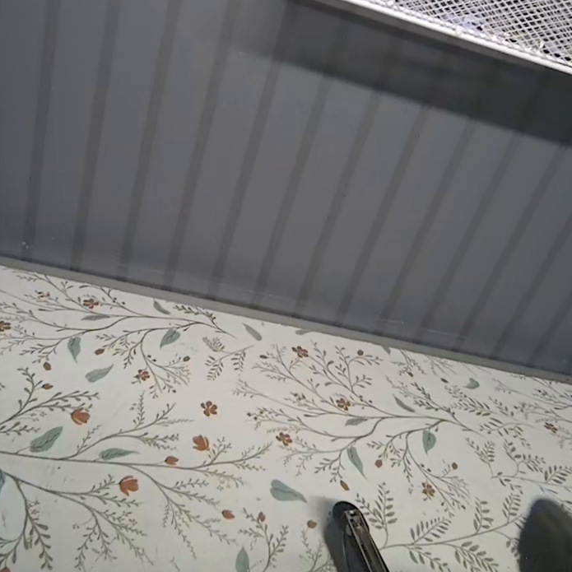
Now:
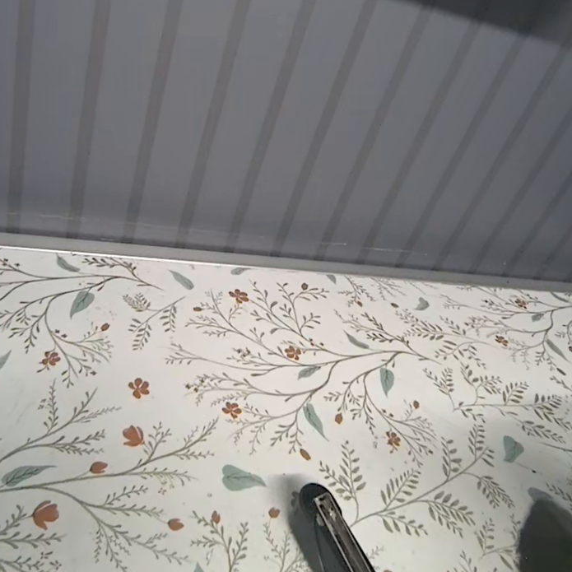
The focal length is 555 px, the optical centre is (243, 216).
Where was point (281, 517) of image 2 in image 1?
[317, 528]
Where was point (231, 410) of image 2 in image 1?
[283, 439]
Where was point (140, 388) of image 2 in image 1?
[209, 408]
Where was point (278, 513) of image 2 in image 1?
[315, 525]
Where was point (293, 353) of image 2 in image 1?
[343, 404]
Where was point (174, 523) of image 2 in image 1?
[227, 513]
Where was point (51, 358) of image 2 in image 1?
[143, 375]
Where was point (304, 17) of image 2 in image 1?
[366, 124]
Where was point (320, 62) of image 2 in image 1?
[380, 160]
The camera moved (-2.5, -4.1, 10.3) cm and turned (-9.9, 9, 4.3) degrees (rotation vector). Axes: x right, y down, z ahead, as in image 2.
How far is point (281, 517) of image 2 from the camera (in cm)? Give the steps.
In image 1: (317, 528)
Lens distortion: small, but non-square pixels can throw off triangulation
Depth by eye ≈ 38.1 cm
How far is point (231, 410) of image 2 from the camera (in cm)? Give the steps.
In image 1: (283, 439)
Lens distortion: small, but non-square pixels can throw off triangulation
Depth by eye ≈ 43.8 cm
